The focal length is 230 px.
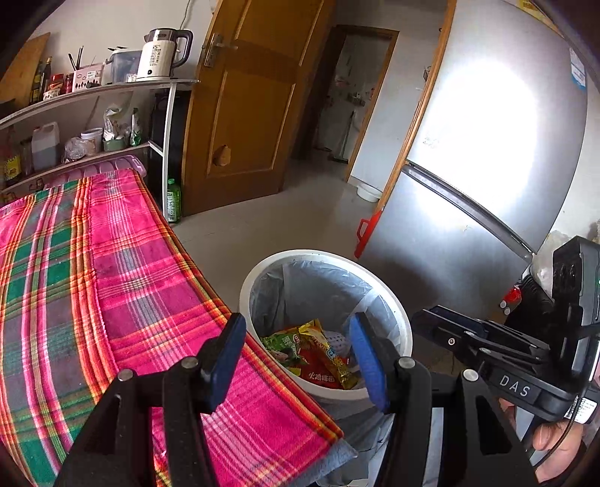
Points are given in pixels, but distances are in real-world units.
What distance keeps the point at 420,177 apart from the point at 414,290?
34.4 cm

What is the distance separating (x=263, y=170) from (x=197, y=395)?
149.9 cm

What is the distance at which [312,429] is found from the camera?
13.1 cm

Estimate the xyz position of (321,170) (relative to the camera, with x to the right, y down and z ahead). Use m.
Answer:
(0.295, -1.055, 2.631)

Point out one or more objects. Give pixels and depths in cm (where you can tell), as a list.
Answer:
- white trash bin (390, 295): 34.2 cm
- red packet (319, 370): 33.8 cm
- wooden door (244, 112): 102.5 cm
- kettle (161, 54)
- yellow wrapper (330, 352): 33.1 cm
- green bottle (173, 200): 98.9 cm

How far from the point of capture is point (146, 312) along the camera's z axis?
0.166 metres

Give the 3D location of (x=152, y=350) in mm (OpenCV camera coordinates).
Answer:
(-111, 71, 143)

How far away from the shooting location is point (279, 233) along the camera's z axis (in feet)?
4.244

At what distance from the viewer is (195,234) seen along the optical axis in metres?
1.074

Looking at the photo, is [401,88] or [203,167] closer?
[203,167]

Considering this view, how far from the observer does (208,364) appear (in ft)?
0.240

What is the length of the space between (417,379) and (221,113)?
1221mm

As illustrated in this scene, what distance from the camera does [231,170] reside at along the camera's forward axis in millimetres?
1215

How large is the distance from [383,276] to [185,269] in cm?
65.1

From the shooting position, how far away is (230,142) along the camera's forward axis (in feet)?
3.576

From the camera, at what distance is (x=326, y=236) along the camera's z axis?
4.644 feet

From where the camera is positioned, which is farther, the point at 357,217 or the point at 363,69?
the point at 363,69
